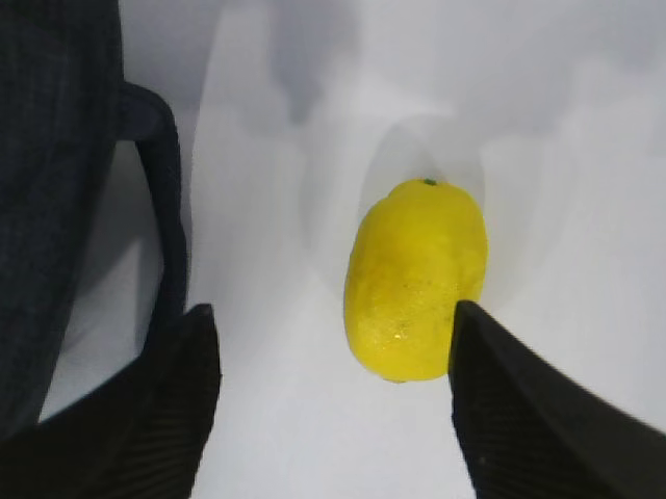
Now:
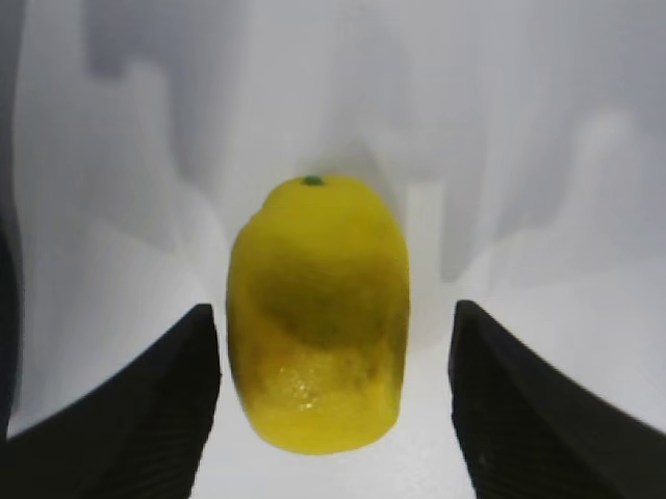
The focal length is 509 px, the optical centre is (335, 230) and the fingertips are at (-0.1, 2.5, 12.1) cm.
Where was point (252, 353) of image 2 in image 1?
[367, 287]
